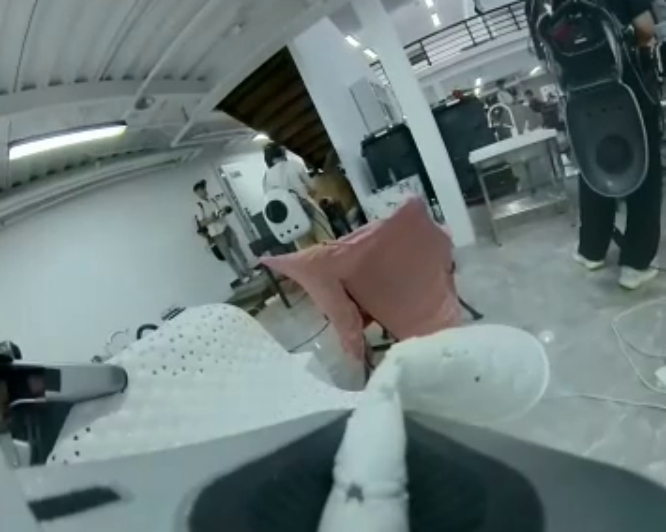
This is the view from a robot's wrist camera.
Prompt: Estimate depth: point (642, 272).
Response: Measured from the camera, point (642, 272) is 90.4 centimetres away.

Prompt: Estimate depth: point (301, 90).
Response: Measured from the camera, point (301, 90) is 346.8 centimetres away.

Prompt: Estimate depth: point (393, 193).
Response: Measured from the camera, point (393, 193) is 218.9 centimetres away.

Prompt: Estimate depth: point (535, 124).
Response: Measured from the camera, point (535, 124) is 195.6 centimetres away.

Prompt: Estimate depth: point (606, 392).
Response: Measured from the camera, point (606, 392) is 65.8 centimetres away.

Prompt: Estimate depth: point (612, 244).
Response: Measured from the camera, point (612, 244) is 130.6 centimetres away.

